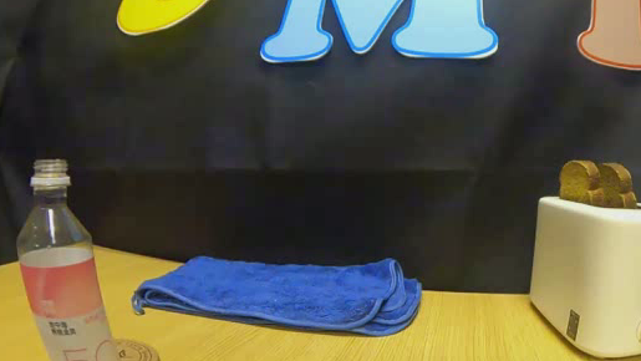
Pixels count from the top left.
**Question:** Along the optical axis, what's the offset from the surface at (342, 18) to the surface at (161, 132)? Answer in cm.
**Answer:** 9.4

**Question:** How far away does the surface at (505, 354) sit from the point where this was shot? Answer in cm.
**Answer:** 30.8

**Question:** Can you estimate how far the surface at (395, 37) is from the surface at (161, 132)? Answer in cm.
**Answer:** 40.3

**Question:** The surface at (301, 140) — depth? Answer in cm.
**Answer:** 55.5

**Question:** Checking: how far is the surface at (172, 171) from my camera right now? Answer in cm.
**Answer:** 62.5

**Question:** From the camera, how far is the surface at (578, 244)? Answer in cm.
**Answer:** 30.2

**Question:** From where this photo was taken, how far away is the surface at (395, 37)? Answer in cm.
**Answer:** 51.0

